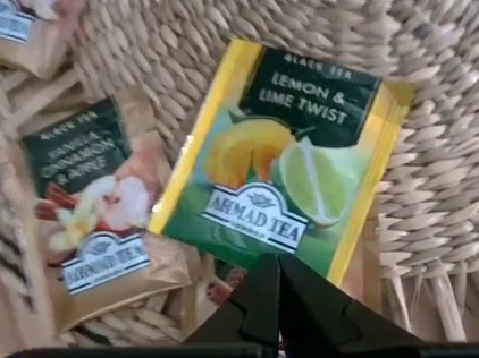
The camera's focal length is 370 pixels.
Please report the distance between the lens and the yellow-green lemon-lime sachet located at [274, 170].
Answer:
12.2 cm
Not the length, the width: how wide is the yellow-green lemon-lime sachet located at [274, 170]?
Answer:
6.5 cm
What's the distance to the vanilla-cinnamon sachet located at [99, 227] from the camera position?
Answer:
13.2 cm
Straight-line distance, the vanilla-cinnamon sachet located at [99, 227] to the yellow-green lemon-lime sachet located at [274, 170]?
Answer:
6.5 cm
